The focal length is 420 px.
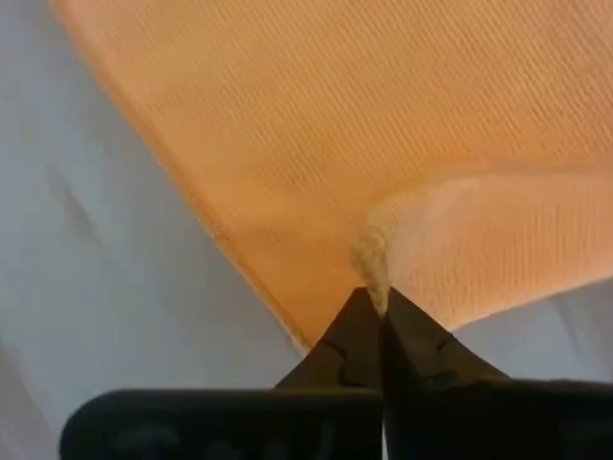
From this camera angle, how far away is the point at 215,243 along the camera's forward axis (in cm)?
14.2

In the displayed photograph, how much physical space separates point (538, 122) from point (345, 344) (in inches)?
3.94

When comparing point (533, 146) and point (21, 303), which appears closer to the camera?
point (533, 146)

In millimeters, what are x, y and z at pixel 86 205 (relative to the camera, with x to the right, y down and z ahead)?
(-76, -9, 146)

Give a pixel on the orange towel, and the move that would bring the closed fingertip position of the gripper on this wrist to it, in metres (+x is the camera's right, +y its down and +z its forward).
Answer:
[370,260], offset (0.004, -0.010, 0.022)

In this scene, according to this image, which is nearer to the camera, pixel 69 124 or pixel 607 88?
pixel 607 88

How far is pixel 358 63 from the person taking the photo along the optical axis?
133 millimetres

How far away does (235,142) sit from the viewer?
13.8cm

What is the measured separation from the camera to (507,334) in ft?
0.437

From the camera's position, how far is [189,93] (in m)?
0.139

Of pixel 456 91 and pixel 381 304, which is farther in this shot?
pixel 456 91

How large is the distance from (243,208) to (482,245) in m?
0.077

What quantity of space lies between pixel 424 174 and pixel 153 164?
0.090m

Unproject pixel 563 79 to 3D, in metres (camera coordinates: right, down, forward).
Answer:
(0.080, -0.047, 0.124)

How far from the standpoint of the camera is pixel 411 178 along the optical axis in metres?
0.132

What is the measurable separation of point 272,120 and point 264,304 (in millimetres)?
61

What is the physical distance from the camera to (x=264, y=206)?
138mm

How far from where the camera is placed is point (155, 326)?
146mm
